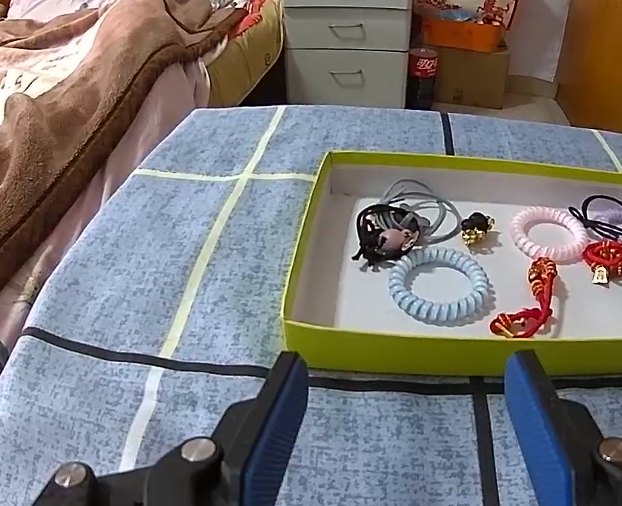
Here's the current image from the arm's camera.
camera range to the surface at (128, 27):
75 centimeters
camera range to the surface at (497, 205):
30 centimeters
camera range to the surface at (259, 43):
116 centimeters
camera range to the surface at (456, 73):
147 centimeters
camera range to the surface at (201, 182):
34 centimeters
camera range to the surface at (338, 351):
20 centimeters
